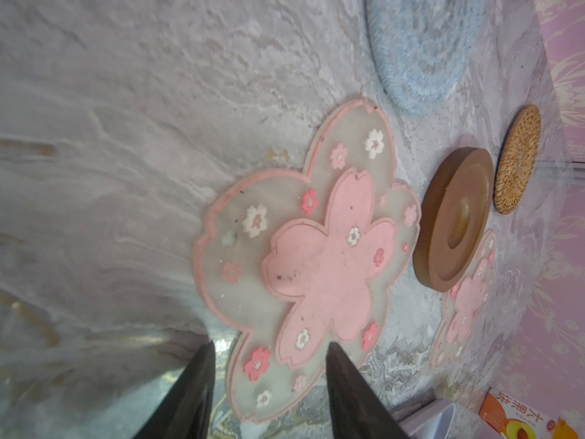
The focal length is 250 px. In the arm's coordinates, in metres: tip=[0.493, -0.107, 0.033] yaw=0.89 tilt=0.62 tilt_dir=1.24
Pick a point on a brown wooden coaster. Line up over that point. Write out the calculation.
Brown wooden coaster: at (457, 197)
Spot straight below the gripper: (247, 331)
Offset right in the image ≈ 0.171 m
Offset up in the image ≈ 0.038 m
Image right, in the arm's axes = (cos(yaw), sin(yaw)) = (cos(0.89), sin(0.89)) = (0.629, 0.777)
Image up, in the arm's axes = (-sin(yaw), cos(yaw)) = (-0.777, 0.629)
Move = offset right × image right + offset up × image up = 0.171 × (0.629, 0.777) + 0.038 × (-0.777, 0.629) = (0.078, 0.157) m
Target = tip + move = (0.493, -0.107) + (0.078, 0.157) = (0.571, 0.050) m
Distance to move = √(0.078² + 0.157²) = 0.175 m
Lined up before the move (within 0.02 m)? 0.175 ≥ 0.02, so no
